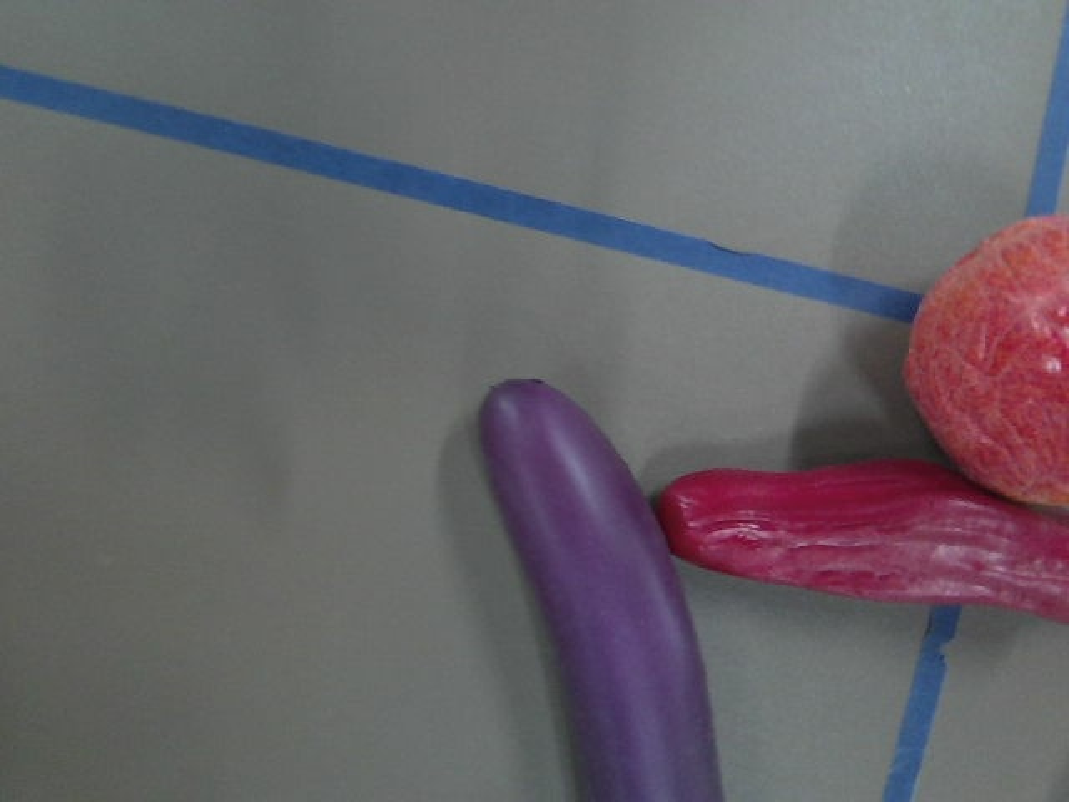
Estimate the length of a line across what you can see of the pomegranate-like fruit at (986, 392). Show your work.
True size ≈ 6.6 cm
Edges: (986, 239), (986, 485)
Apparent size = 485 - 239 = 246 px
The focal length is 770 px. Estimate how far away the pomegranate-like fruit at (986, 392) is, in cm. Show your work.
Depth = focal length × true size / apparent size = 770 × 6.6 / 246 = 20.7 cm
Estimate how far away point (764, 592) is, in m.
0.248
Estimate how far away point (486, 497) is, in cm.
24.6
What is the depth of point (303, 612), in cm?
24.5
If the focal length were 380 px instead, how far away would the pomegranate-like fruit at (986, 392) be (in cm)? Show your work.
Depth = focal length × true size / apparent size = 380 × 6.6 / 246 = 10.2 cm
